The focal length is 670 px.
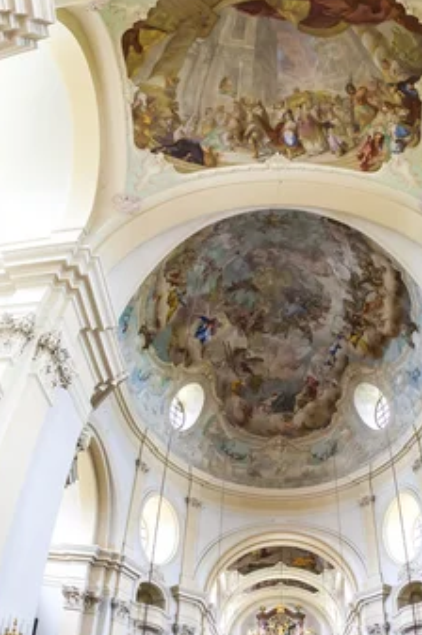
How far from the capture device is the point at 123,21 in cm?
1278

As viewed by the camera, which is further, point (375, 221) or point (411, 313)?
point (411, 313)

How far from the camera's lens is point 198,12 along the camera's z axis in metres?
13.0

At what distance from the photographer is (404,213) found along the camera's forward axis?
14683 mm

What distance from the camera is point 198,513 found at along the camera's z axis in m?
24.4

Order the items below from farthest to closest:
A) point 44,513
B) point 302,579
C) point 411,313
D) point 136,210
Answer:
point 302,579, point 411,313, point 136,210, point 44,513

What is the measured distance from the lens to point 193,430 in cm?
2422

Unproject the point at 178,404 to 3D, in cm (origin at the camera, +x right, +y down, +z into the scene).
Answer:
(-115, 310, 2358)

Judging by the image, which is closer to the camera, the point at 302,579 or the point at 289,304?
the point at 289,304

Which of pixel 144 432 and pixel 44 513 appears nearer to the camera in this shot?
pixel 44 513

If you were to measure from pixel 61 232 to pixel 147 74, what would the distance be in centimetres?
348

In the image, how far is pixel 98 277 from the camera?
1381 cm

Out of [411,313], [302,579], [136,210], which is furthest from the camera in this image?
[302,579]

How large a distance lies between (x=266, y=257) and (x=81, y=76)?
9149 millimetres

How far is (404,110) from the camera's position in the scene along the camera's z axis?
1379cm

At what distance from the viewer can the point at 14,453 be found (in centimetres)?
1140

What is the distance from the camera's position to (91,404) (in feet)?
49.1

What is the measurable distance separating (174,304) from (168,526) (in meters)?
8.43

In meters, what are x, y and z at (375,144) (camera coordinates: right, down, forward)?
(3.52, -3.64, 14.42)

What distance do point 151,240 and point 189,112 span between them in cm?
293

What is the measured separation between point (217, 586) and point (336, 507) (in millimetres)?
9230

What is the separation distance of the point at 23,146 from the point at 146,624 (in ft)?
48.0

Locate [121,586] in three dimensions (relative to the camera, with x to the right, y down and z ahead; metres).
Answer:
(-2.68, 8.02, 19.36)
